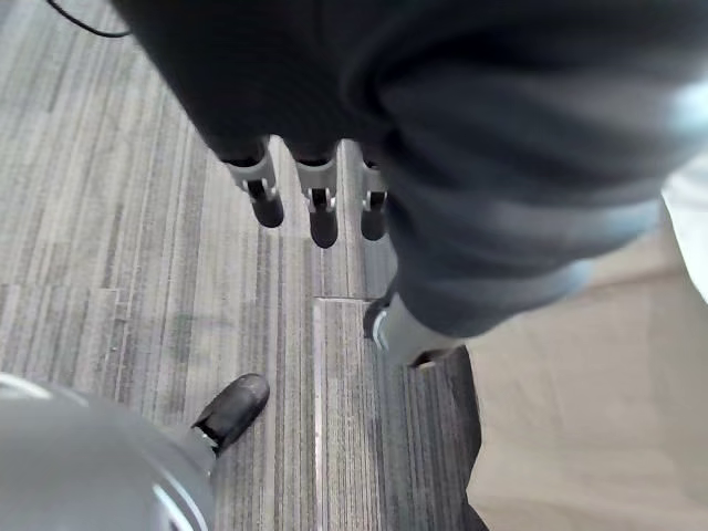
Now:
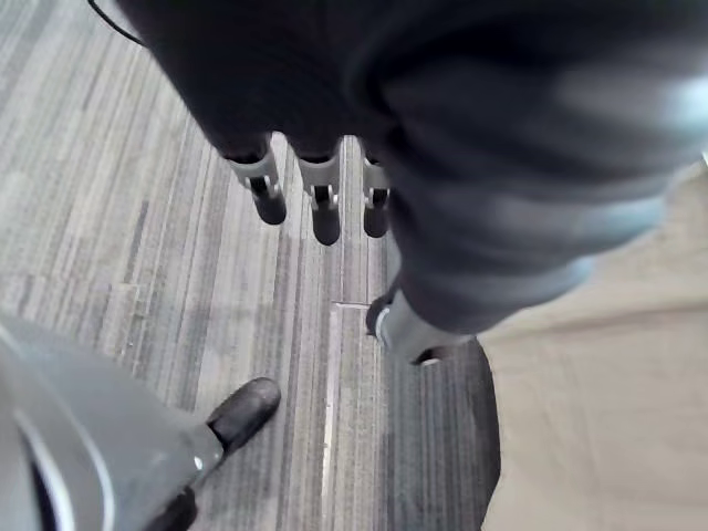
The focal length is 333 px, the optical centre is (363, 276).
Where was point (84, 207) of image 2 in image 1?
[56, 212]
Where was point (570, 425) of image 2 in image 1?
[540, 392]
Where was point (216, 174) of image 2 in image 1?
[190, 174]
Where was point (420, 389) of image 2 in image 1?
[404, 375]
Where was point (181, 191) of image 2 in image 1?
[157, 193]
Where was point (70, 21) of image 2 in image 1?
[30, 19]
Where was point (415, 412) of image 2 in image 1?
[399, 396]
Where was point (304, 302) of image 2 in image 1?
[288, 298]
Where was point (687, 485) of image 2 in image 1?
[640, 432]
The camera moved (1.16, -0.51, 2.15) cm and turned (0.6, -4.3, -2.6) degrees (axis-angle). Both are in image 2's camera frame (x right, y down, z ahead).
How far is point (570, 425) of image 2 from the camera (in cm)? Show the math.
Match in image 1: (540, 392)
Lens distortion: small
With the camera's turn undone = (540, 392) rotated by (-0.6, 4.3, 2.6) degrees = (568, 410)
Parallax in y = 410 - 425 = -15 px
Pixels from centre = 410 - 276 = 134 px
Depth = (focal length * move down - pixels from centre * move ahead) / parallax = (333 * (-0.51) - 134 * 2.15) / (-15) = (-169.83 - 288.1) / (-15) = -457.93 / (-15) = 30.5 cm
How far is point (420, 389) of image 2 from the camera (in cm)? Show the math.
Match in image 1: (404, 375)
Lens distortion: small
With the camera's turn undone = (404, 375) rotated by (-0.6, 4.3, 2.6) degrees = (425, 382)
Parallax in y = 382 - 389 = -7 px, too small to triangulate
Depth ≈ 58.3 cm
